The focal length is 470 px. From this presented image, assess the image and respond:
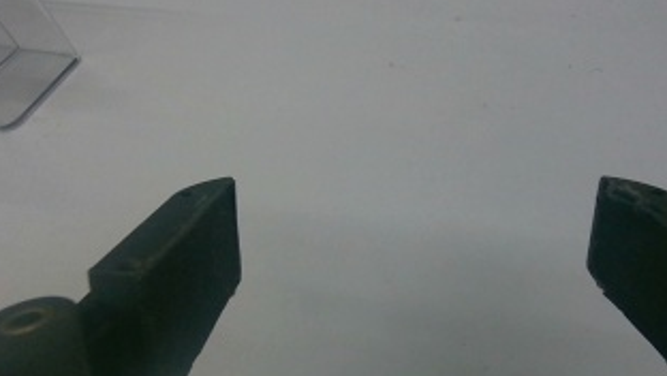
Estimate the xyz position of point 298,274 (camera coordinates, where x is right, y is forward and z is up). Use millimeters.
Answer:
(-12, 170, -31)

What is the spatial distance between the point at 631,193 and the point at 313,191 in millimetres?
126

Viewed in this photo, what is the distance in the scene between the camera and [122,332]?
0.218 ft

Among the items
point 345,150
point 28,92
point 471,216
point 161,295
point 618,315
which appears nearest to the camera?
point 161,295

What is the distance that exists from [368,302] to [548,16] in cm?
18.7

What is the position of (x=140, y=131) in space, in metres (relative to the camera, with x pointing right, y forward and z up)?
(-0.090, 0.226, 0.027)

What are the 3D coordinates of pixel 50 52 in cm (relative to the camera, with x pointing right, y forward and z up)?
(-15.4, 26.5, 7.5)

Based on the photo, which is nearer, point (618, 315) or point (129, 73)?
point (618, 315)

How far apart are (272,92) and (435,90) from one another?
79 mm

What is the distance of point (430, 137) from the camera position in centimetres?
20.0

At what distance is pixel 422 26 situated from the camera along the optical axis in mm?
247

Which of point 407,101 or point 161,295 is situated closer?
point 161,295

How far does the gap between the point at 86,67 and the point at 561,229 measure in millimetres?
252

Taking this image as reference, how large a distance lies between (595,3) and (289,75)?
0.569 ft

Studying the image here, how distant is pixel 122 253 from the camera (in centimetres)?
7.0

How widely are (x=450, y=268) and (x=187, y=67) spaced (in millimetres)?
175

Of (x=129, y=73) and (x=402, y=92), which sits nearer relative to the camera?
(x=402, y=92)

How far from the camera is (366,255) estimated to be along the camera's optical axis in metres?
0.170

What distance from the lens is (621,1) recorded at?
241 millimetres

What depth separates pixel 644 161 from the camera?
0.178m

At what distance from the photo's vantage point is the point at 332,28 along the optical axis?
0.840ft

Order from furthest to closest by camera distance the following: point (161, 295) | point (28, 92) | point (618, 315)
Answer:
point (28, 92) > point (618, 315) > point (161, 295)

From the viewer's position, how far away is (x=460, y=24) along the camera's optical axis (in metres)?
0.245
